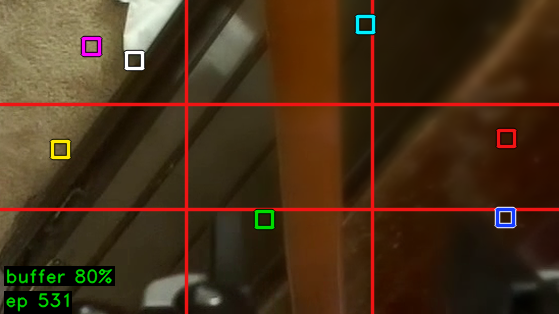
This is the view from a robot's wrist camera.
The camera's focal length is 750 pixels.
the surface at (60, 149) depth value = 109.9 cm
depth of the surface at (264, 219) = 32.9 cm
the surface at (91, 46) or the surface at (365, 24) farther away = the surface at (91, 46)
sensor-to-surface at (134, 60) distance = 106.1 cm
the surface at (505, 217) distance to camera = 26.5 cm
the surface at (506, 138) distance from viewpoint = 25.3 cm
